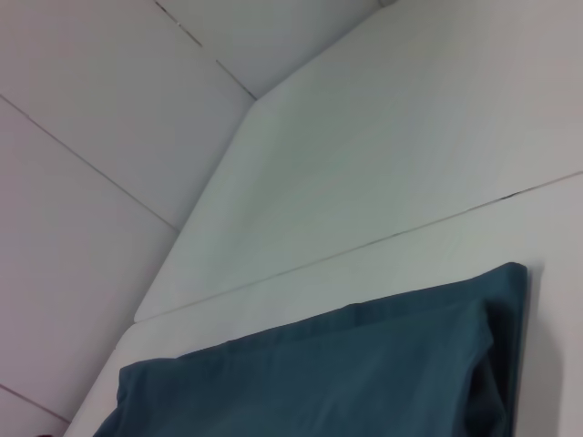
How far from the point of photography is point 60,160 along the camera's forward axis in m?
0.97

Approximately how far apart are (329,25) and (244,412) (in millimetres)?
774

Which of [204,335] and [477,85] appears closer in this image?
[477,85]

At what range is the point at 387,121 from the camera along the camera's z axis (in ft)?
2.25

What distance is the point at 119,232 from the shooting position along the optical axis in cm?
100.4

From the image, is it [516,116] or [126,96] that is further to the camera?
[126,96]

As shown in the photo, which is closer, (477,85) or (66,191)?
(477,85)

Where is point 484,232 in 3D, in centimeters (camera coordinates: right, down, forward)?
(14.5, 0.9, 42.8)

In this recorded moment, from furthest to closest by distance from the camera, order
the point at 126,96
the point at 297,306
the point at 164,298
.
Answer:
1. the point at 126,96
2. the point at 164,298
3. the point at 297,306

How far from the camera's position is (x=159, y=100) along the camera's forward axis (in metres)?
1.11

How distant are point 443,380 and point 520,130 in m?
0.23

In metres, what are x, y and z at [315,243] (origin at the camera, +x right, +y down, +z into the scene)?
(0.021, 0.026, 0.622)

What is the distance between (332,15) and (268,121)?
23.0 cm

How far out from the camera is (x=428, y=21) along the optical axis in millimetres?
792

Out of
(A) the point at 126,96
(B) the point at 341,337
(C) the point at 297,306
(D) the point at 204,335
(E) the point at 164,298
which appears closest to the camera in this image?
(B) the point at 341,337

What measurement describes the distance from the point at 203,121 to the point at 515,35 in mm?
722

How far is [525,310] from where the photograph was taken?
35.4 cm

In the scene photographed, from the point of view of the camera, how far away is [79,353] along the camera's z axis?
0.92 metres

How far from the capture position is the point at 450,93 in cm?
61.0

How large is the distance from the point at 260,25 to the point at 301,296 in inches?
27.98

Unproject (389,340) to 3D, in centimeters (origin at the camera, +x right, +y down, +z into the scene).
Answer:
(7.2, 9.3, 43.2)

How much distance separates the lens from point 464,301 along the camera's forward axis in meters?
0.40

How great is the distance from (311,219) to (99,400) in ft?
1.43
